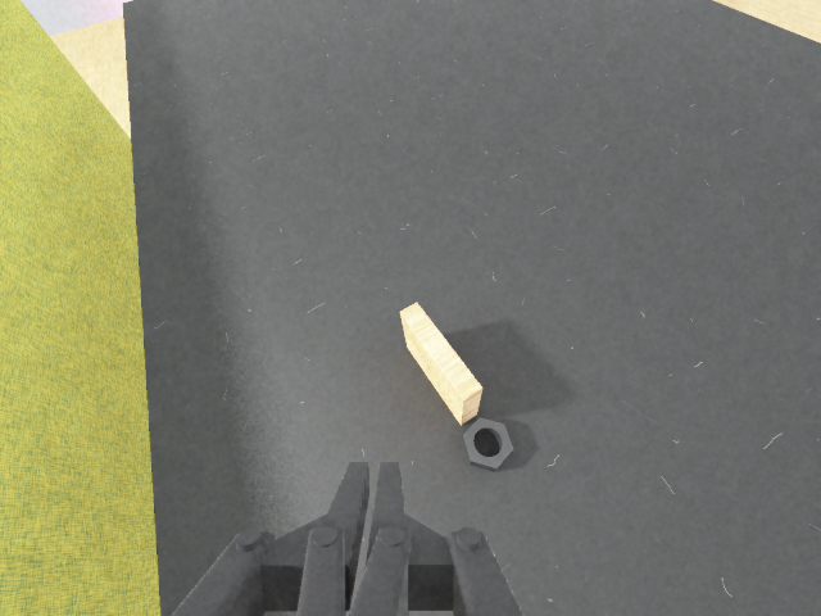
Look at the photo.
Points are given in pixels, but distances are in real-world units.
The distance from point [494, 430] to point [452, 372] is 7 cm.
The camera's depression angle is 58°.
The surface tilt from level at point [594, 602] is 0°.
